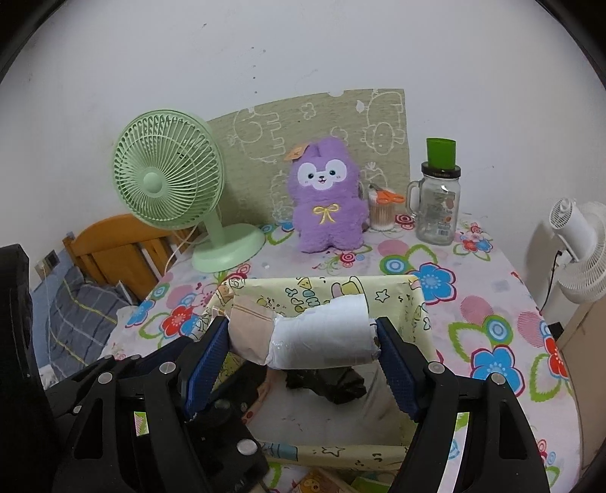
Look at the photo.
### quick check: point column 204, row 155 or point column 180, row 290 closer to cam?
Point column 204, row 155.

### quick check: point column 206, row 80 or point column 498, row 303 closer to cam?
Point column 498, row 303.

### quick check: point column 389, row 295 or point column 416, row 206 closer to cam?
Point column 389, row 295.

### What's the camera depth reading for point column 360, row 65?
330 mm.

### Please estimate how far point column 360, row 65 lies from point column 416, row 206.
307 mm.

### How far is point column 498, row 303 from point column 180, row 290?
543 mm.

